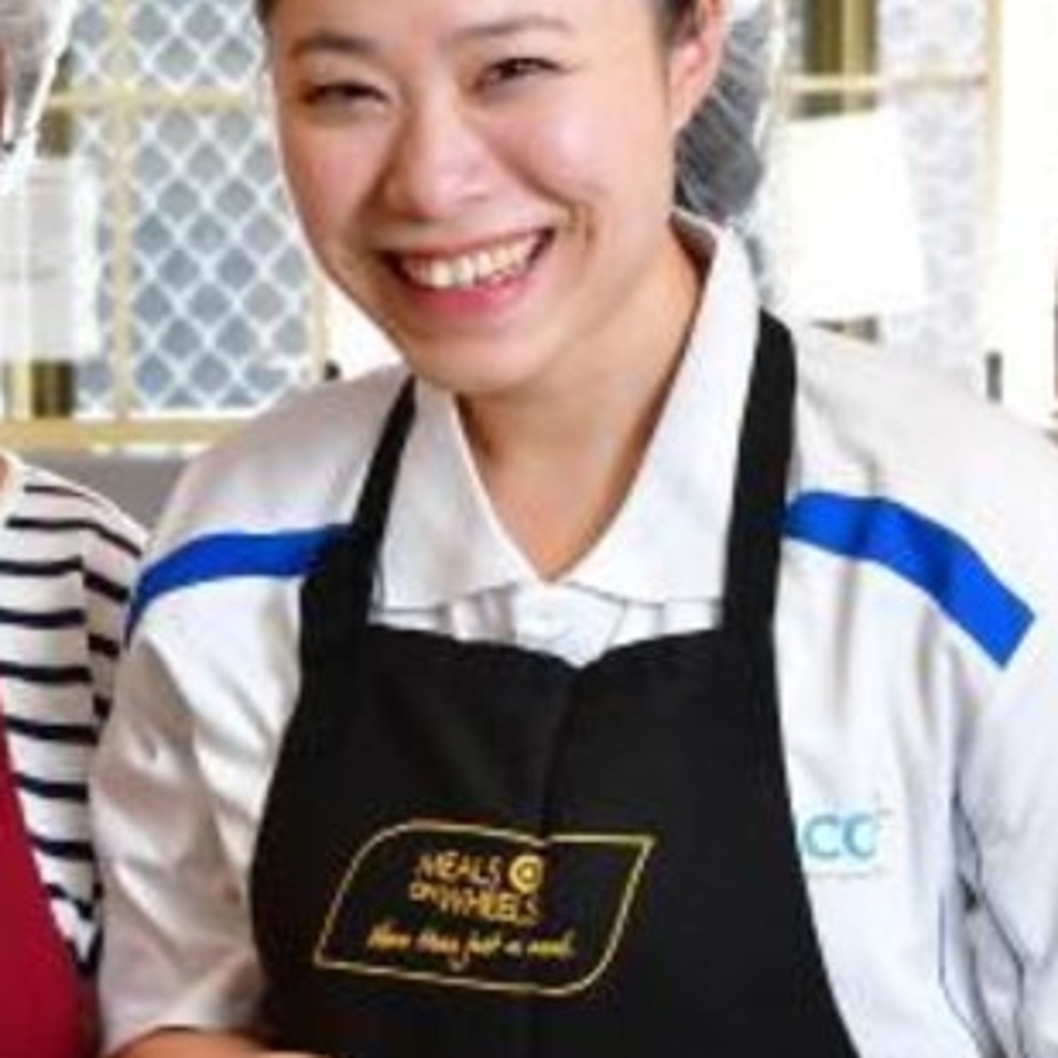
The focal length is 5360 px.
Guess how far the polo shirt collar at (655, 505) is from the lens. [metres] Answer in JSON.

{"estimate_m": 2.051}

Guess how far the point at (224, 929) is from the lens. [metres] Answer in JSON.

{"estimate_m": 2.129}

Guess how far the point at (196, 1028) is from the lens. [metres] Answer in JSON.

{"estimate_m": 2.127}

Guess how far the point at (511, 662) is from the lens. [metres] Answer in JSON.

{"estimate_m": 2.064}

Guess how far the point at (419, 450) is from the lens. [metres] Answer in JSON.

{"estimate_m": 2.118}

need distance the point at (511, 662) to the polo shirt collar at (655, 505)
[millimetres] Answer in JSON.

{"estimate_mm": 82}

